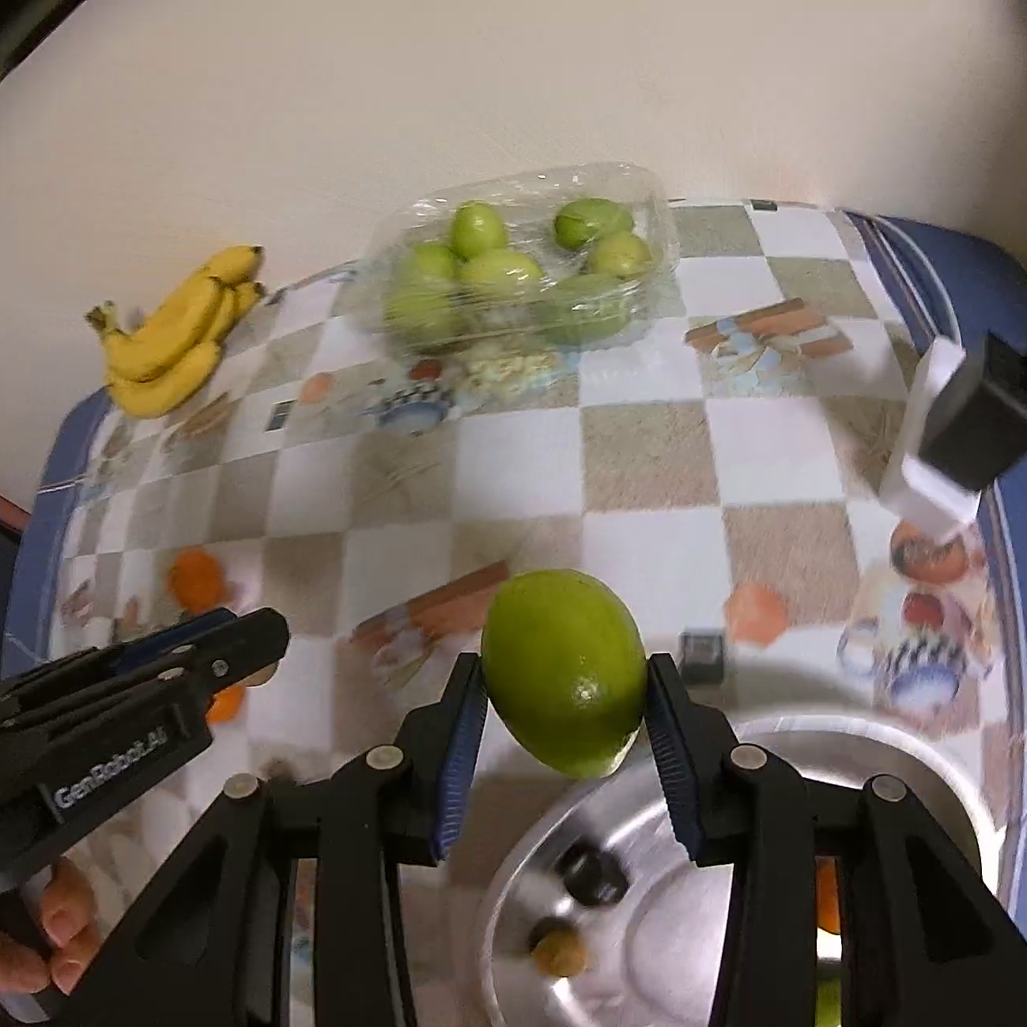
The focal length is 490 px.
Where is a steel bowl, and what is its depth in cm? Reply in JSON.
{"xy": [669, 928], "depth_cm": 16.3}
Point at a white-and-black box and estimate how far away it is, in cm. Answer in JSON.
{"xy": [966, 426], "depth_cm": 14.0}
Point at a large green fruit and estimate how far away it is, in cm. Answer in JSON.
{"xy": [562, 672], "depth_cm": 10.1}
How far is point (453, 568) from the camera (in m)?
0.237
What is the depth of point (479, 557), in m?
0.237
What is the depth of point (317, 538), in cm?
25.9
